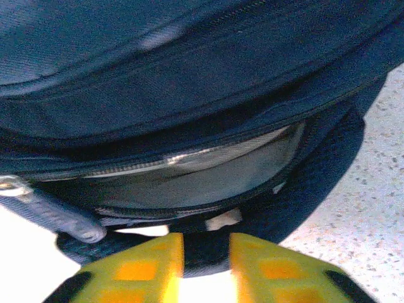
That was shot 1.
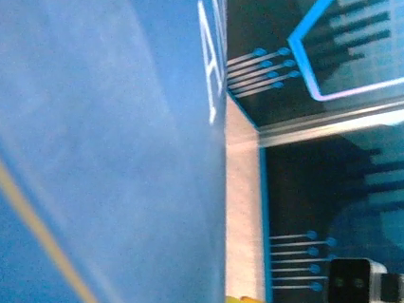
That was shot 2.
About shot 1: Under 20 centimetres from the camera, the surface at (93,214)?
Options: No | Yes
Yes
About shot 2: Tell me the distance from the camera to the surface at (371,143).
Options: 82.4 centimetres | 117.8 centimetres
82.4 centimetres
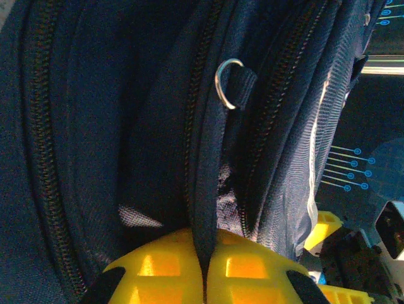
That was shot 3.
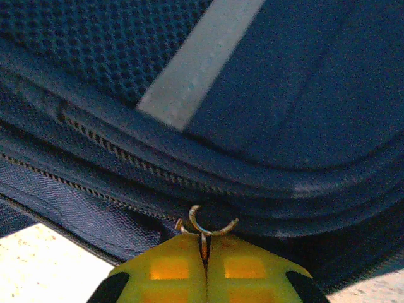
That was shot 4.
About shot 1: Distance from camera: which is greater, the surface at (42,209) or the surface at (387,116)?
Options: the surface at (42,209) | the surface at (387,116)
the surface at (387,116)
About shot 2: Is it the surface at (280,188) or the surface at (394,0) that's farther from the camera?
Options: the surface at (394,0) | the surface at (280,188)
the surface at (280,188)
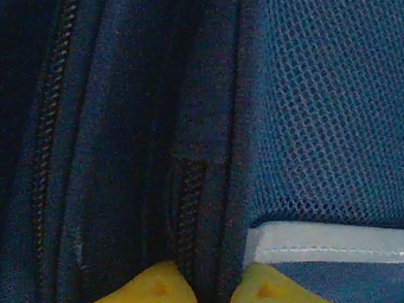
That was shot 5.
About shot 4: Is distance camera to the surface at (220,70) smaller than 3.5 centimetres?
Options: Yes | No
No
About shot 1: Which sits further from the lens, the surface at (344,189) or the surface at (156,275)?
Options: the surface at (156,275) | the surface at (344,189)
the surface at (344,189)
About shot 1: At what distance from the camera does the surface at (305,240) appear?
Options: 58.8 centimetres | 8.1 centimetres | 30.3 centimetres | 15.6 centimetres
15.6 centimetres
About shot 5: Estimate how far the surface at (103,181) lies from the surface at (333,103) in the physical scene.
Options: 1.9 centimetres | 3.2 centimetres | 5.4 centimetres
5.4 centimetres
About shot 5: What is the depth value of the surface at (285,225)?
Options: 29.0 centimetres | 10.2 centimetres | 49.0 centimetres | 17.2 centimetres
10.2 centimetres
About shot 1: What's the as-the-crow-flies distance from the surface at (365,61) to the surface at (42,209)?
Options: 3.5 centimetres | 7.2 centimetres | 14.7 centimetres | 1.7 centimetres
14.7 centimetres
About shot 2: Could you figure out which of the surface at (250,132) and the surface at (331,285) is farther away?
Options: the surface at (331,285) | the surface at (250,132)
the surface at (250,132)
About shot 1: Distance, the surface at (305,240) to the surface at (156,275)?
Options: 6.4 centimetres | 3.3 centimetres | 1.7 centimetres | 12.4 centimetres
12.4 centimetres
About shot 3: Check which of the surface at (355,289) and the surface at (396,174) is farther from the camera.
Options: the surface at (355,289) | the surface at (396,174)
the surface at (396,174)
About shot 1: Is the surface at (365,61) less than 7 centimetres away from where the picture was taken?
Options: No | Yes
No
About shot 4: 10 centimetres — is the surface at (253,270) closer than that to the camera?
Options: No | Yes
Yes
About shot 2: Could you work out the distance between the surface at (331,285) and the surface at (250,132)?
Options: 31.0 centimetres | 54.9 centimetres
54.9 centimetres
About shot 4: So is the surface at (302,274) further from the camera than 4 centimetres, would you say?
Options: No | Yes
Yes
